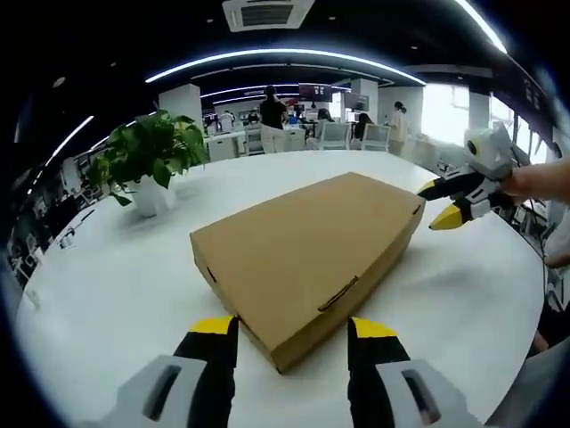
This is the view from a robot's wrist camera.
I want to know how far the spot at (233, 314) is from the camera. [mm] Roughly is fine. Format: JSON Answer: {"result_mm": 122}
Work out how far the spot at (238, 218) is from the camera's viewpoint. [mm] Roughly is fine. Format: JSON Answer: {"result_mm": 193}
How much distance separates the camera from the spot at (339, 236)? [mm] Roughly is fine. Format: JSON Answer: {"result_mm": 165}
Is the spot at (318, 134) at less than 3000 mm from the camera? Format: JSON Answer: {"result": true}
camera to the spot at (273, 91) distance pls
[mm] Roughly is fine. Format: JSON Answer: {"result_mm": 2160}
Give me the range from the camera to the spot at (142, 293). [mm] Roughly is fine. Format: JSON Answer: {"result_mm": 216}
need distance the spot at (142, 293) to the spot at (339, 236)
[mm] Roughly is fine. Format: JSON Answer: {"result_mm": 302}
